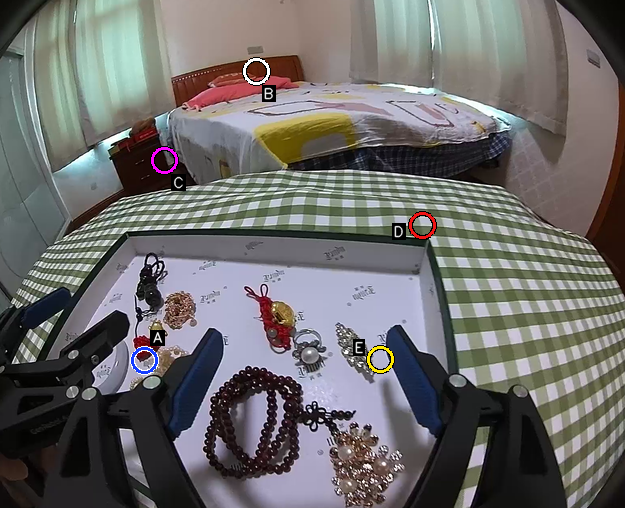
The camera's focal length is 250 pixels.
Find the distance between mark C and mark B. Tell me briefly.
Around 1309 millimeters, point to point.
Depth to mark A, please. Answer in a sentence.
The camera is 151 millimeters from mark A.
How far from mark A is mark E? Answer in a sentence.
It comes to 182 millimeters.
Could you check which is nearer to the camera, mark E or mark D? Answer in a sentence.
Pretty sure it's mark E.
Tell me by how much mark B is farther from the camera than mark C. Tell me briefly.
About 283 millimeters.
